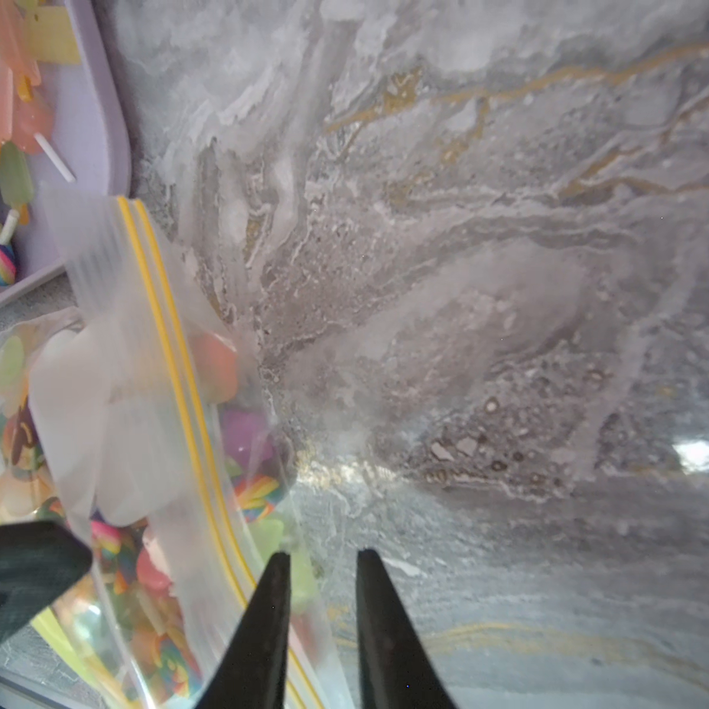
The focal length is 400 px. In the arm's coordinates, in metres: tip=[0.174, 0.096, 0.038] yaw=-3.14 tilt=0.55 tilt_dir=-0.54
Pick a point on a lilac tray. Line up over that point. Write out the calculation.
Lilac tray: pixel (91, 139)
Where the gripper would land: (368, 505)
Gap right in the image ≈ -0.107 m
Gap up in the image ≈ 0.109 m
Image right, in the arm's axes = (cos(yaw), sin(yaw)) = (cos(-3.14), sin(-3.14)) = (-1.000, -0.002)
Image up, in the arm's axes = (-sin(yaw), cos(yaw)) = (0.002, -1.000)
Move = gap right * image right + gap up * image up = -0.107 * (-1.000, -0.002) + 0.109 * (0.002, -1.000) = (0.107, -0.109) m
Goal = tip + move = (0.174, 0.096) + (0.107, -0.109) = (0.281, -0.013) m
Length of the move = sqrt(0.107^2 + (-0.109)^2) = 0.153 m
Already lined up (within 0.02 m)? 0.153 >= 0.02, so no
